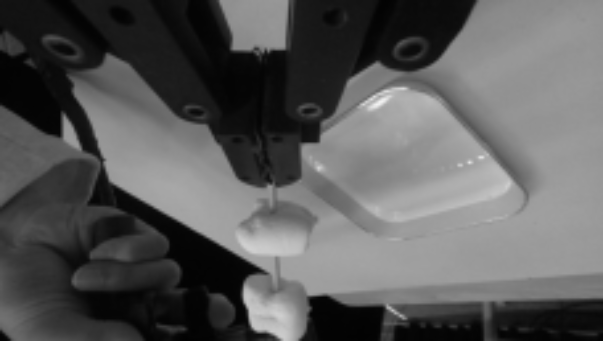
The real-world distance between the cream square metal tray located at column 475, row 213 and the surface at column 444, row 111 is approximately 10.7 cm.
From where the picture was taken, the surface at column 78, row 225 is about 19.7 cm away.
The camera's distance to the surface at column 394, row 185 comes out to 28.2 cm.
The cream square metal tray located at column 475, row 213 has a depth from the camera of 26.1 cm.
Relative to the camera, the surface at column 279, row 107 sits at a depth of 7.8 cm.
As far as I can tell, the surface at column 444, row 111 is 20.8 cm from the camera.
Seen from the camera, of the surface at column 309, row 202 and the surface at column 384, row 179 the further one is the surface at column 309, row 202.
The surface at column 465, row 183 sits 25.2 cm from the camera.
